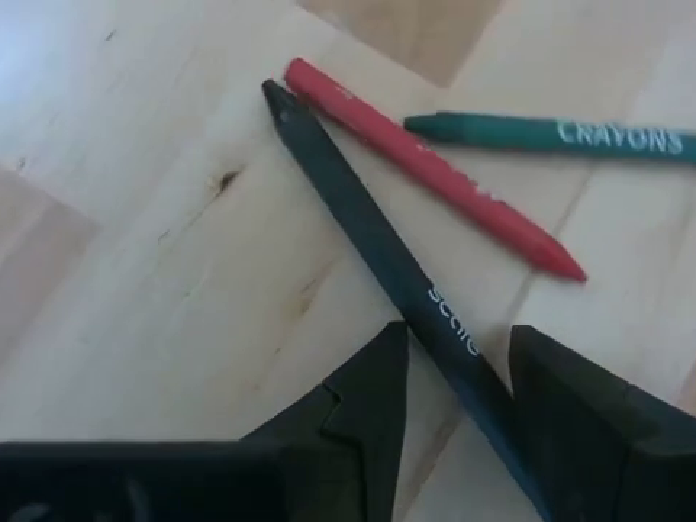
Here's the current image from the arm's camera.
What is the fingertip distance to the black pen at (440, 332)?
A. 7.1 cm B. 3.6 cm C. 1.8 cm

C

